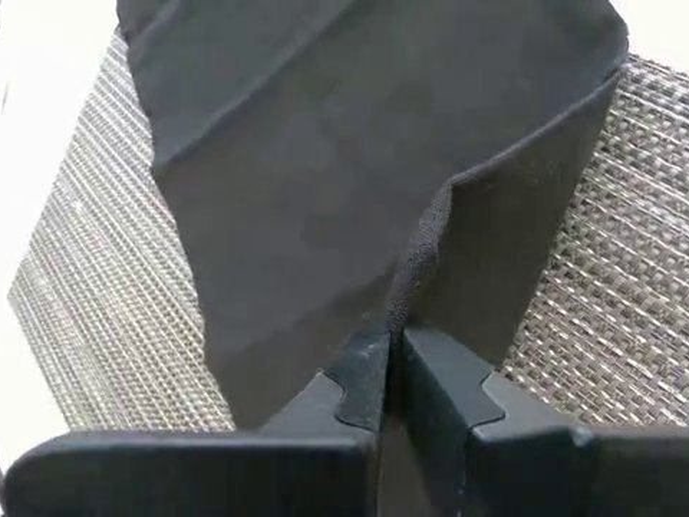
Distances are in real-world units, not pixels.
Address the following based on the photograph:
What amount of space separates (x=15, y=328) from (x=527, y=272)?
0.425 metres

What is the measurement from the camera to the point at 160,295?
0.956 feet

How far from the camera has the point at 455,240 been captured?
152 millimetres

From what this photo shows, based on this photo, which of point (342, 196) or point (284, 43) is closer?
point (342, 196)

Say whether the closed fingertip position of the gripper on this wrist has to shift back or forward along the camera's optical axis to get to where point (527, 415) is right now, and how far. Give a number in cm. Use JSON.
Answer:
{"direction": "back", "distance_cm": 4.8}

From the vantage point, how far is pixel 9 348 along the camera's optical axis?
0.408m

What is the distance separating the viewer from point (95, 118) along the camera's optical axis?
13.89 inches

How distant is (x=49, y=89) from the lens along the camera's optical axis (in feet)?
1.312

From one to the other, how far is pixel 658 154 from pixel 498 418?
132mm

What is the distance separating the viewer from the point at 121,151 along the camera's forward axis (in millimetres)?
329

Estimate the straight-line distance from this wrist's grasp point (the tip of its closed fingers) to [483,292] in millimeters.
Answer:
60

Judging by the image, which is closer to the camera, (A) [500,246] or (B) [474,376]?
(B) [474,376]

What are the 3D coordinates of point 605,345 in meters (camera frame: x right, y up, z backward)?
(0.087, -0.029, -0.152)

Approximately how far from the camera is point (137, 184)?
12.38 inches

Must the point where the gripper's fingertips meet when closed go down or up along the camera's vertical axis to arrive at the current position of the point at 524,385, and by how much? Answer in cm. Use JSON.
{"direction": "down", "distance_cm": 2.7}

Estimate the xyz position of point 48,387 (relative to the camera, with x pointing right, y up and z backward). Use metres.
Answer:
(-0.228, -0.099, -0.365)

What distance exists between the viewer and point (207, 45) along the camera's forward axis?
27.8 centimetres

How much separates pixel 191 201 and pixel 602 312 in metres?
0.219

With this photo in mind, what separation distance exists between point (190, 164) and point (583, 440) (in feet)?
0.897

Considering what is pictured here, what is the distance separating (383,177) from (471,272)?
6.6cm

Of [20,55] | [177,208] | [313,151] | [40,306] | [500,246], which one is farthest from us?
[20,55]

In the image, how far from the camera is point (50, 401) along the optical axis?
0.360 meters

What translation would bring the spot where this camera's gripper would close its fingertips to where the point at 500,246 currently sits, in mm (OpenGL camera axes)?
(39, 23, -50)

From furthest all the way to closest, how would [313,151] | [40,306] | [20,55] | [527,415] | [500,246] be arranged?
1. [20,55]
2. [40,306]
3. [313,151]
4. [500,246]
5. [527,415]

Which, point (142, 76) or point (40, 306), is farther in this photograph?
point (40, 306)

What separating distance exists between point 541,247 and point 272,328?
5.10 inches

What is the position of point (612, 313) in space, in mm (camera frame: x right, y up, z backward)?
(89, -18, -152)
